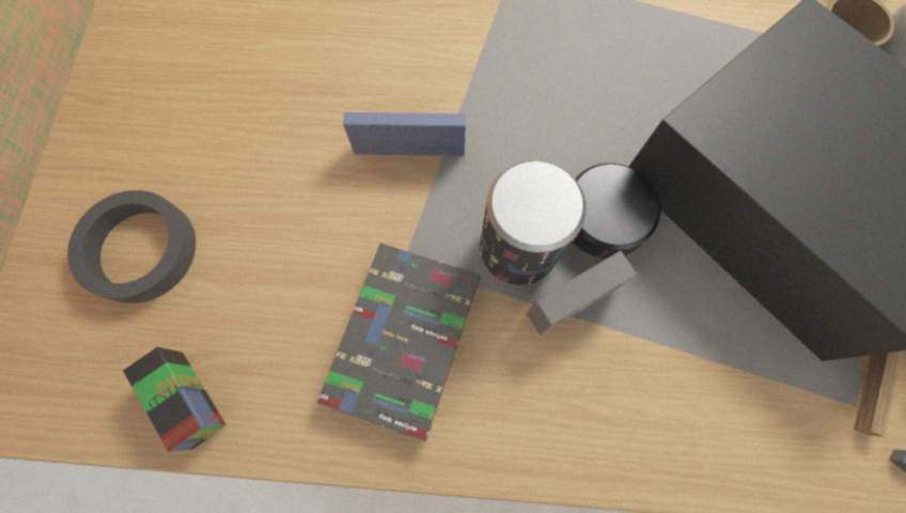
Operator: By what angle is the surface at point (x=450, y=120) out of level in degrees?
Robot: 2°.
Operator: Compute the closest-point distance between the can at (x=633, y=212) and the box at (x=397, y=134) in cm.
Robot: 10.6 cm.
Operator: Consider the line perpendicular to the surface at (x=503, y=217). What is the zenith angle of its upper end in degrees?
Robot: 1°.
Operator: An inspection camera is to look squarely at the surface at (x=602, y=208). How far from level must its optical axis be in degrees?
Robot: 90°.
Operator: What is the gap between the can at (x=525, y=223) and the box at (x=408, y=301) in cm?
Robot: 1.3 cm.
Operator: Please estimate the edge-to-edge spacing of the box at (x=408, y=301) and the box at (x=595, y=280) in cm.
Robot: 4.9 cm.
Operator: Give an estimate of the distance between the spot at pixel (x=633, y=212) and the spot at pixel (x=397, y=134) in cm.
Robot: 22.4 cm.
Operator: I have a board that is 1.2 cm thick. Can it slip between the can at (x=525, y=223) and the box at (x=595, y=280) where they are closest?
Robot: Yes.
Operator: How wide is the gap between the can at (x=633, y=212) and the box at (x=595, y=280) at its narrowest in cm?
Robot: 0.9 cm.
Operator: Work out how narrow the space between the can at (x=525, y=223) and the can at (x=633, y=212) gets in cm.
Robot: 0.9 cm.
